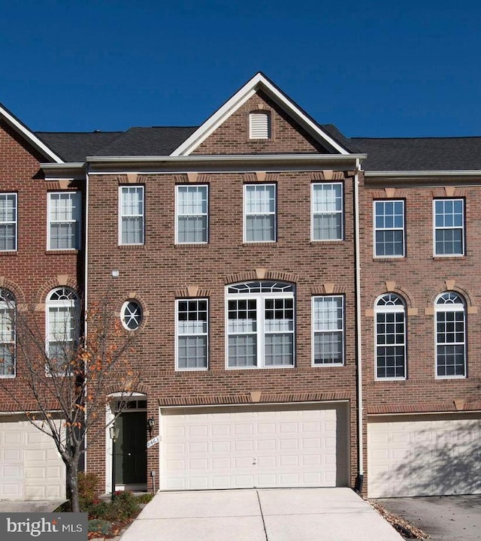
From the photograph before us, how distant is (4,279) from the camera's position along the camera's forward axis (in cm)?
1800

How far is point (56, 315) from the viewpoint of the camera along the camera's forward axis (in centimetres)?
1803

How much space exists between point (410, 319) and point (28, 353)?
9.76m

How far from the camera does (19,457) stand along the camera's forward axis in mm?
17828

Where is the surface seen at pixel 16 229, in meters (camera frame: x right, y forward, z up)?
(-5.89, 18.17, 1.08)

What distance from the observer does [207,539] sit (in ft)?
42.9

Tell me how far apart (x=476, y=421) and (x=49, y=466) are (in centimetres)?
1130

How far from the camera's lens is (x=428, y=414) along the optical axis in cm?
1833

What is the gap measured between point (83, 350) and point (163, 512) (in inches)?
158

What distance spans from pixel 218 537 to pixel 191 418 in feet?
15.9

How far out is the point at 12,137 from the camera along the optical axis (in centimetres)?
1842

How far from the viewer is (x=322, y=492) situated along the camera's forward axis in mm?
16953

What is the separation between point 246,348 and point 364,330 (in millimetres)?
3177

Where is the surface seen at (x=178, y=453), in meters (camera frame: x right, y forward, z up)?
(-1.58, 17.66, -4.67)

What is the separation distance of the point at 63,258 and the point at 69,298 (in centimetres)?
108

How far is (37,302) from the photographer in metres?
17.9

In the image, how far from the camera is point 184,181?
18000 mm

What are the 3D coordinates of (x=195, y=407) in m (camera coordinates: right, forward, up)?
(-1.14, 17.67, -3.50)
